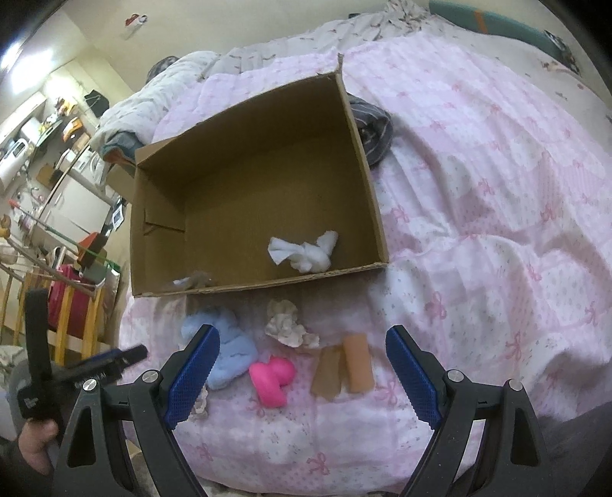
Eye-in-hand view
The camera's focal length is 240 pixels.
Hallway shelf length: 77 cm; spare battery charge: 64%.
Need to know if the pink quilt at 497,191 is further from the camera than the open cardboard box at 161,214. no
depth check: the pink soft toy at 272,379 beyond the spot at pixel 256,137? no
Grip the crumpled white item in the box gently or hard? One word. Gently
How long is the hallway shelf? 77 cm
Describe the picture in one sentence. A gripper with blue-padded jaws faces an open cardboard box and several small items, including a bright pink object and a light blue cloth, on a bed with a pink and white cover.
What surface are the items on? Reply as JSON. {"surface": "bed with a pink and white patterned cover"}
